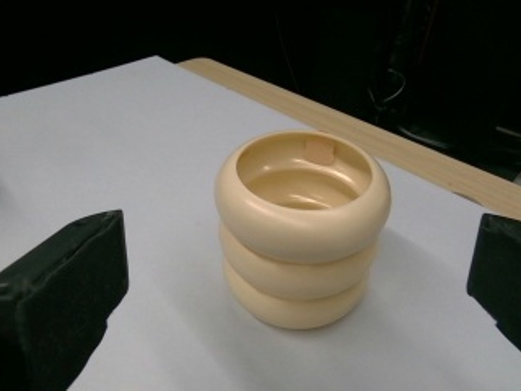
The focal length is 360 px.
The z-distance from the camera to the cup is 18 centimeters.
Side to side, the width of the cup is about 9 centimeters.
